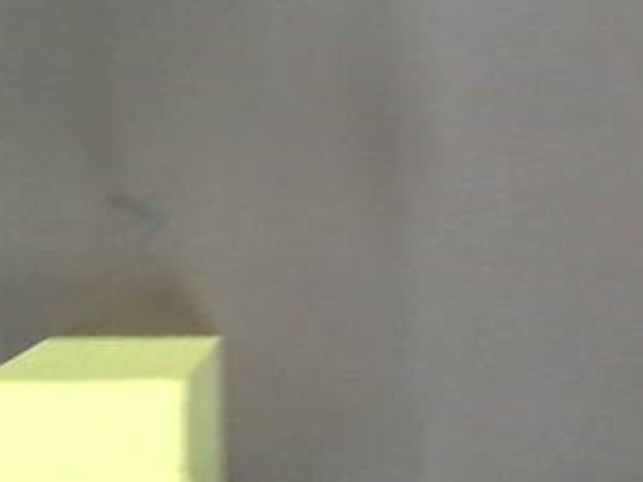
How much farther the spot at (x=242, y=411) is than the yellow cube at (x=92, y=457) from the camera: 5.9 centimeters.
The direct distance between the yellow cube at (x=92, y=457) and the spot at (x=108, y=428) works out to 1.0 centimeters.
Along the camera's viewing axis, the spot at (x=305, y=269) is 29.4 centimeters out.
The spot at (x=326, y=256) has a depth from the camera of 29.3 centimeters.
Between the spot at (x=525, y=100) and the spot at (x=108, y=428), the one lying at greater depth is the spot at (x=525, y=100).
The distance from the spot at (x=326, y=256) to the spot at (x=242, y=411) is 6.4 centimeters.
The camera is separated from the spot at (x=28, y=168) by 29.6 centimeters.
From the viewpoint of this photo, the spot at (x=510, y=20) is 28.3 centimeters away.
